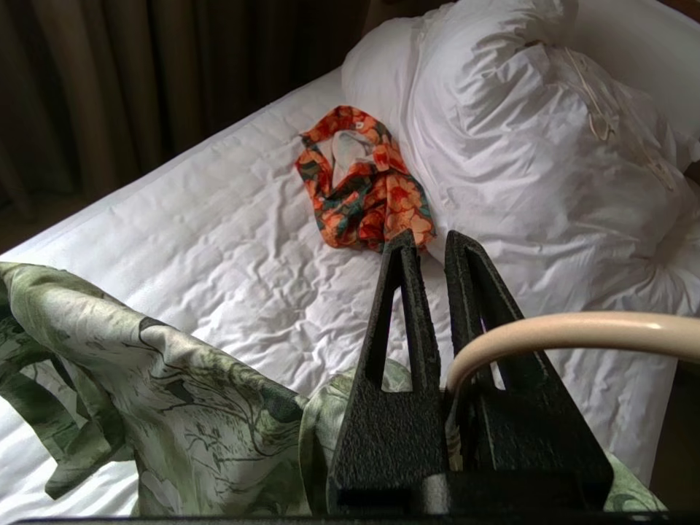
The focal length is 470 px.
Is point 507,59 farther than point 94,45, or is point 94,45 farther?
point 94,45

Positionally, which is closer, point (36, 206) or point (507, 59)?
point (507, 59)

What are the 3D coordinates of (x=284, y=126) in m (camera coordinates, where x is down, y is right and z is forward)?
(-0.346, -0.164, 1.220)

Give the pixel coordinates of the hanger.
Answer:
(658, 343)

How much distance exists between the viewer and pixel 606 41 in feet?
3.69

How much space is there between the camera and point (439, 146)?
99.6 centimetres

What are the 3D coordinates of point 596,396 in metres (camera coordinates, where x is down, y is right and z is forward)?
(0.272, 0.500, 0.897)

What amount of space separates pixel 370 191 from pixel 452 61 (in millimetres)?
322

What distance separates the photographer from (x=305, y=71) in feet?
7.11

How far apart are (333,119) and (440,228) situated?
1.329ft

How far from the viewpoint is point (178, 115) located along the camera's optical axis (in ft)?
5.82

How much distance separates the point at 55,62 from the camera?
1516mm

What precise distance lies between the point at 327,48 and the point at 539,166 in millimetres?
1473

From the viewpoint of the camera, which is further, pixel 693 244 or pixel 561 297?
pixel 693 244

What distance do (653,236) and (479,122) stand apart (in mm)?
452

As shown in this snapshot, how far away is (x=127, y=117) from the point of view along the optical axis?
169.6cm

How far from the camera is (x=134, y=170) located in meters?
1.79

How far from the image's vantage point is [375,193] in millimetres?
986
